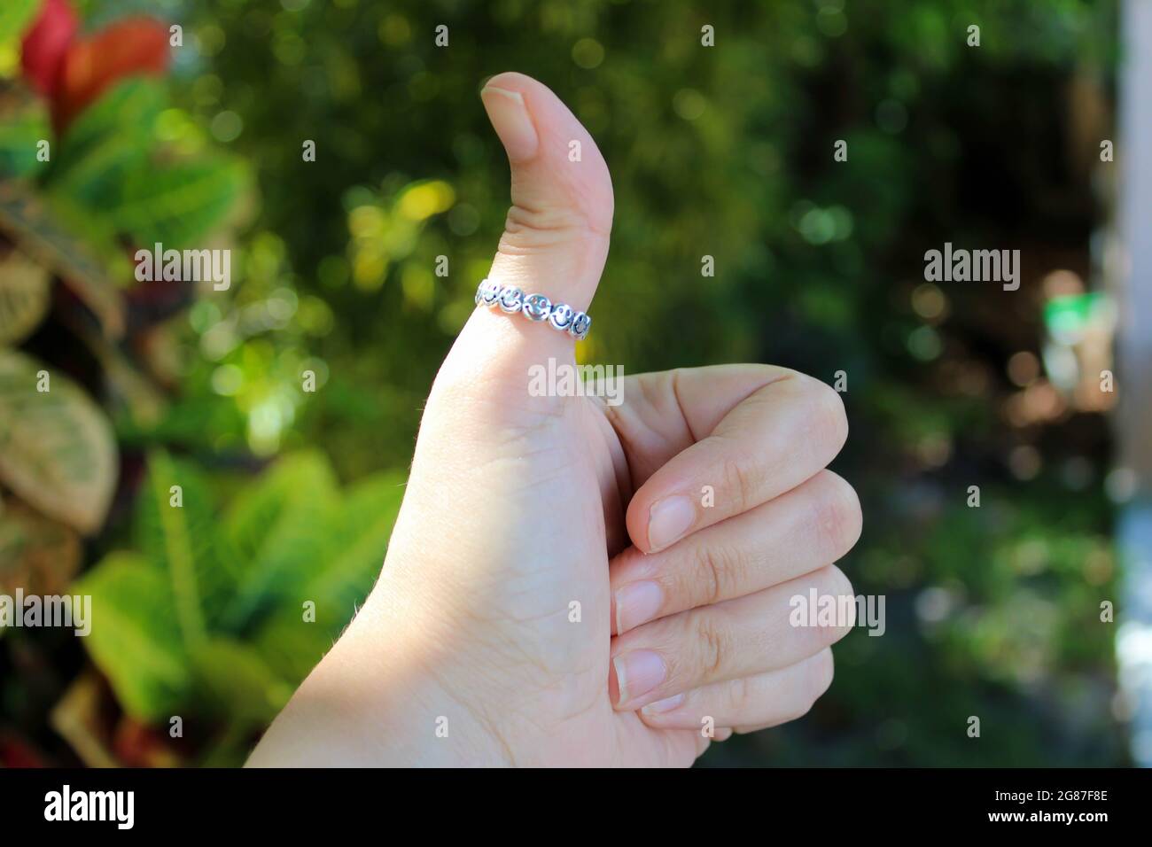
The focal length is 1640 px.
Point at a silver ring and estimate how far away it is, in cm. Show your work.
Pixel: (533, 307)
Endpoints: (477, 288), (590, 328)
Apparent size = sqrt((590 - 477)**2 + (328 - 288)**2) = 120 px
Real size ~ 2.1 cm
Distance from the camera = focal length * real size / apparent size = 1640 * 2.1 / 120 = 28.7 cm
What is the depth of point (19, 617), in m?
0.40
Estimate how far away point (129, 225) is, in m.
0.42
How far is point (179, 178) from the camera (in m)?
0.42
